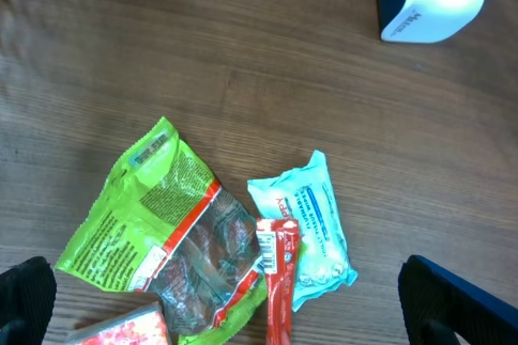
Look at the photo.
(1) Select one: which is farther from the gripper's fingertips, the green packet at 165,241 or the teal packet at 293,195?
a. the green packet
b. the teal packet
Solution: b. the teal packet
(2) Which sideways direction, as seen in the image, moves the gripper away from the barcode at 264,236?
a. right
b. left
Solution: b. left
(3) Would the gripper's fingertips be past the barcode after a 11 cm push forward?
a. No
b. Yes
Solution: a. No
